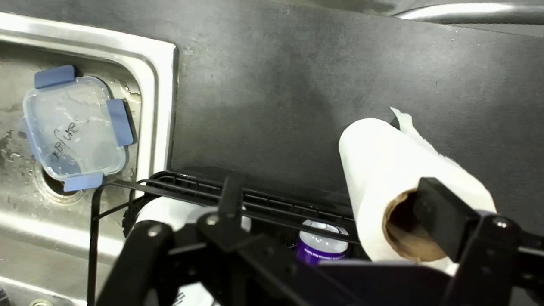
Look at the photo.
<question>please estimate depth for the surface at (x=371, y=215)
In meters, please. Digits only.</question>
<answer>0.166</answer>
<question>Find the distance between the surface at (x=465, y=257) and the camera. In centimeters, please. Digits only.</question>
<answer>8.9</answer>
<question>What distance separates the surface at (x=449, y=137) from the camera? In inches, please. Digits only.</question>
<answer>13.6</answer>
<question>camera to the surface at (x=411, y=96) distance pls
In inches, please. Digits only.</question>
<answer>13.5</answer>
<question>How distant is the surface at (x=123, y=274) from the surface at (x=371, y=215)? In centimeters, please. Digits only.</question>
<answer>12.2</answer>
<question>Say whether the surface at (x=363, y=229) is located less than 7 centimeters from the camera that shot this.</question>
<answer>No.</answer>
